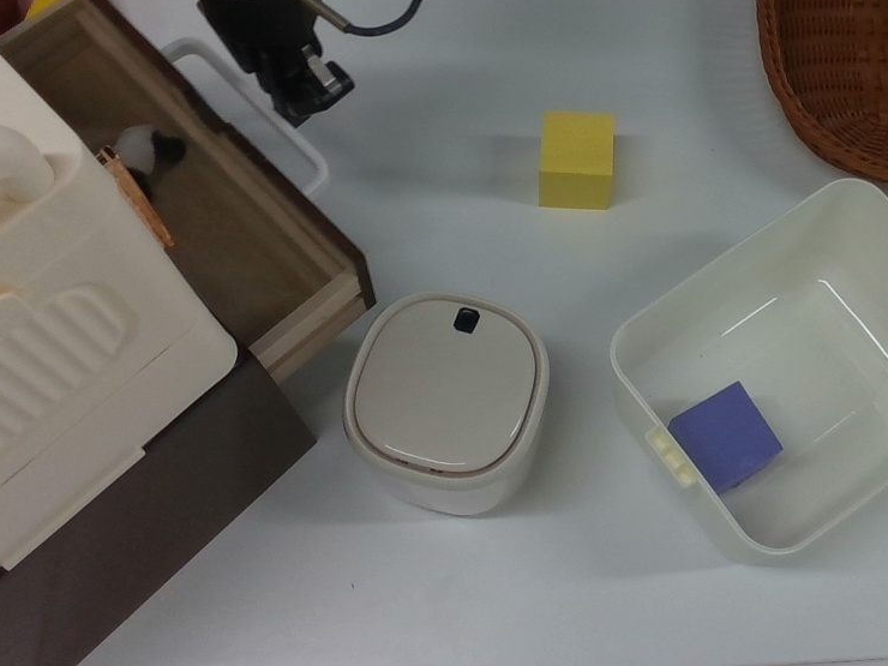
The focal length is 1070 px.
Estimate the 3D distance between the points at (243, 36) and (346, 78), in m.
0.07
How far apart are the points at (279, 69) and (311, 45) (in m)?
0.04
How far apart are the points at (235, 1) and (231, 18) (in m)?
0.02
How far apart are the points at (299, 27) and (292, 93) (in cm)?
9.0
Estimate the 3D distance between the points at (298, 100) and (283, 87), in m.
0.01
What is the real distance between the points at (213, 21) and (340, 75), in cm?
8.6
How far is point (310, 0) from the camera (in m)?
0.66
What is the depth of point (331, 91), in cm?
69.8
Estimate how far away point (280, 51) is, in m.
0.69
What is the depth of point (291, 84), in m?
0.73
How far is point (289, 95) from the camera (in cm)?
74.5
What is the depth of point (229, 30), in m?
0.65
